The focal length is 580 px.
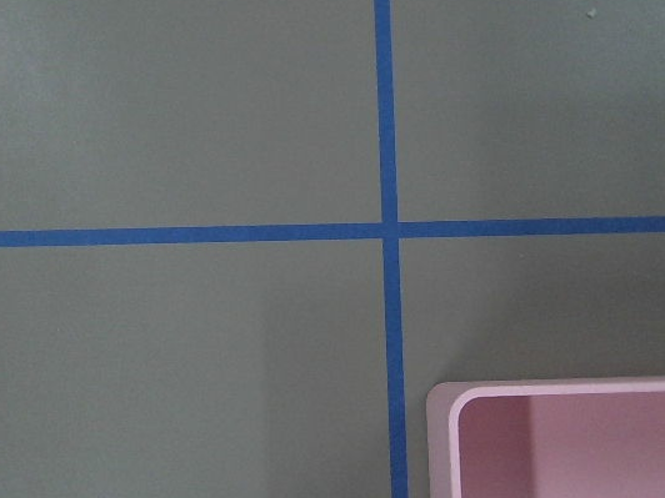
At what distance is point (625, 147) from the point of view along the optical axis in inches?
14.63

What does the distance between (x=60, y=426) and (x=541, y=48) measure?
14.91 inches

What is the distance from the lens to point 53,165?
14.10 inches

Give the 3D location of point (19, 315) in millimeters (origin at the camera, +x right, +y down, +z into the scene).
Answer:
(-191, 40, 347)

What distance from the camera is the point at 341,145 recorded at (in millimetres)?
366

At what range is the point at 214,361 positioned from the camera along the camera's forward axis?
1.141 feet

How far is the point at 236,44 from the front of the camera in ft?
1.22

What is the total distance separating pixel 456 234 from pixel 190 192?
167mm

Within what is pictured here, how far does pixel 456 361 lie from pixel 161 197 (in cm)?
20.7

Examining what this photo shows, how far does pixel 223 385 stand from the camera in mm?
346

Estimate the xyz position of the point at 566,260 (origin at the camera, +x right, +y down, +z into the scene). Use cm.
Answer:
(14.3, 0.7, 36.2)

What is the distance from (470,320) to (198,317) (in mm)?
166

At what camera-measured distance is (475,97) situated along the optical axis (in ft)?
1.22

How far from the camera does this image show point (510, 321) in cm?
35.7

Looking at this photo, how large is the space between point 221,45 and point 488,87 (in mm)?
170

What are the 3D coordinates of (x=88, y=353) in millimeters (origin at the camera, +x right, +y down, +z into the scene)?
(-148, 64, 346)

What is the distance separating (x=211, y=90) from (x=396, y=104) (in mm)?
117

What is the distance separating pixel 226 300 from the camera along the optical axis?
0.35 metres
